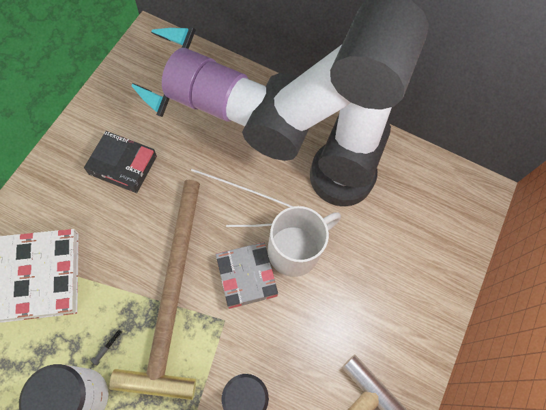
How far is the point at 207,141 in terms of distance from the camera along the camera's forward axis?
806mm

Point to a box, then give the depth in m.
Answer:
(121, 161), 0.755 m

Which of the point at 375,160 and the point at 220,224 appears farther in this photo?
the point at 220,224

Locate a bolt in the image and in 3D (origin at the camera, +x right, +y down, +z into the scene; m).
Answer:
[105, 348], at (-0.231, 0.198, 0.671)

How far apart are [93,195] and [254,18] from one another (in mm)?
375

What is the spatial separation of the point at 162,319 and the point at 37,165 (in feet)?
1.08

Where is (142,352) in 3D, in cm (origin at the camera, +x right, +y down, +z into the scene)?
(-18.2, 20.6, 68.2)

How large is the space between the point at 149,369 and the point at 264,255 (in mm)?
220

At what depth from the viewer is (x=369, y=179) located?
672 mm

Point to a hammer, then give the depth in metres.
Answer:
(166, 316), 0.676 metres

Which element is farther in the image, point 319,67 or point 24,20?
point 24,20

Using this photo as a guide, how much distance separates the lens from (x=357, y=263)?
0.74 meters

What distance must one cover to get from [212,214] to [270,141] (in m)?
0.18

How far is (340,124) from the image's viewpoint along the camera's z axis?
627mm

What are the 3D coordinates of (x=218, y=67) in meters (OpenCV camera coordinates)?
(-0.075, -0.188, 0.664)

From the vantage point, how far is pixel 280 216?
679 mm

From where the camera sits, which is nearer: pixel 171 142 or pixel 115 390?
pixel 115 390

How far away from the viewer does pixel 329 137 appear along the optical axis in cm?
69.2

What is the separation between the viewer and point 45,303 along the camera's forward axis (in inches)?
26.64

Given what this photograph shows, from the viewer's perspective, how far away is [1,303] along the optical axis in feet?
2.21
